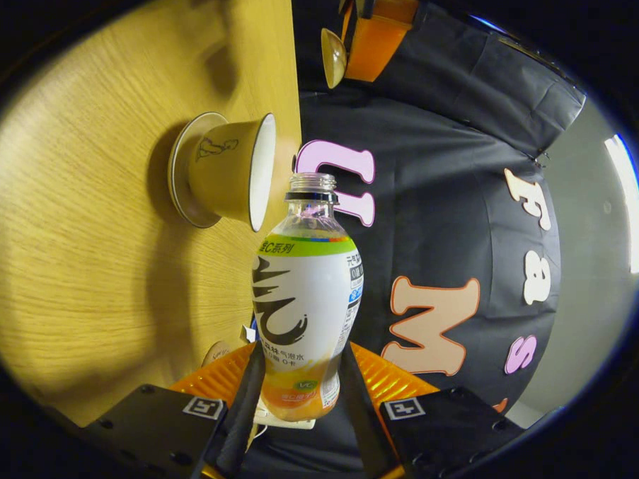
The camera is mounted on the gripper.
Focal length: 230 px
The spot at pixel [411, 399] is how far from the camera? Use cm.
Roughly 6.6 cm.

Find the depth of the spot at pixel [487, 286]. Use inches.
Roughly 25.3 in.

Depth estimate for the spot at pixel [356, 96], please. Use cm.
Roughly 79.2 cm.

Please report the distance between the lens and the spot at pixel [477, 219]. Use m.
Roughly 0.685 m.

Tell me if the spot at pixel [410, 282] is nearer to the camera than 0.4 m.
No.

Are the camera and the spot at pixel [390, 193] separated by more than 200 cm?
No.

